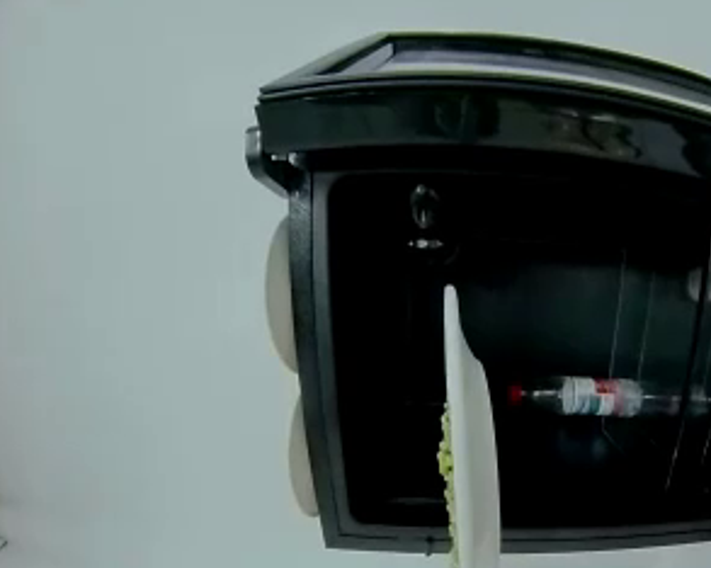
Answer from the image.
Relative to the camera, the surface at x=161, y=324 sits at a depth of 77.2 centimeters.
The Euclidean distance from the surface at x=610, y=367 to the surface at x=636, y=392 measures 6.4 centimeters.
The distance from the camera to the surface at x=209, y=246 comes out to 72.5 centimeters.
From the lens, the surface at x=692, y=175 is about 19.4 centimeters away.
